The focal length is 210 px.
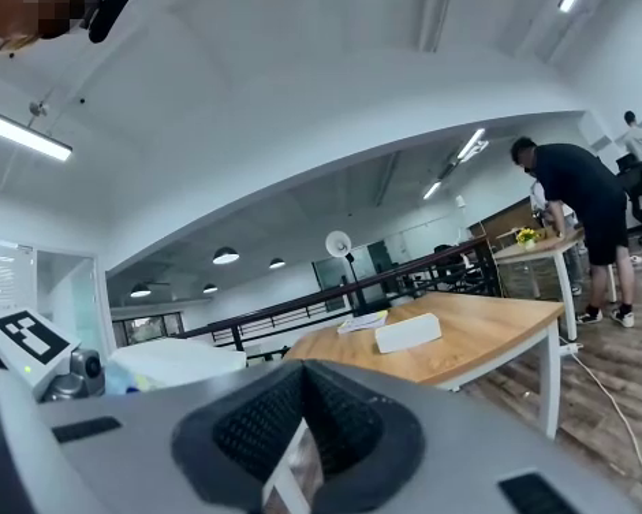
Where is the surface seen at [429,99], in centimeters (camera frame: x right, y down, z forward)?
(124.4, -174.2, 185.6)

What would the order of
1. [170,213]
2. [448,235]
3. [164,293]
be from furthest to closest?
[448,235]
[164,293]
[170,213]

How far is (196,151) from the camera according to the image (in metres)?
2.130

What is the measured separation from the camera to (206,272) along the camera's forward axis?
6.779m

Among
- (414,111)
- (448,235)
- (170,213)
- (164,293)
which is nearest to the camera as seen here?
(414,111)

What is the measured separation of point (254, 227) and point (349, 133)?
4512 mm

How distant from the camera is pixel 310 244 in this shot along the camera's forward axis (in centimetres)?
690.0

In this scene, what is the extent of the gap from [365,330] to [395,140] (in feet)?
5.854

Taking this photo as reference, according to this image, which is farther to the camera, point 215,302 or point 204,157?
point 215,302

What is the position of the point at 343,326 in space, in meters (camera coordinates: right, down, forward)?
(0.138, 0.411, 1.197)

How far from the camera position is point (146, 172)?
2.219 m

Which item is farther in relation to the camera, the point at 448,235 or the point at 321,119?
the point at 448,235

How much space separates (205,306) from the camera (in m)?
6.921

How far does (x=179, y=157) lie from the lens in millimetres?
2156

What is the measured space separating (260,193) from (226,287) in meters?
5.996

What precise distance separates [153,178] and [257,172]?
1.650 meters

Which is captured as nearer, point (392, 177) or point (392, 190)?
point (392, 177)

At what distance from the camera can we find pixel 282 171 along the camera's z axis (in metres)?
1.937

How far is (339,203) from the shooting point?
6187mm

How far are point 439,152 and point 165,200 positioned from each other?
5.963 m

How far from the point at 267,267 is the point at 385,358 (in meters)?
6.611

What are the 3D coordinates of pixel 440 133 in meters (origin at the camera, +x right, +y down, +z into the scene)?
(1.278, -1.287, 1.849)

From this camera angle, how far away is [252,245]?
260.26 inches
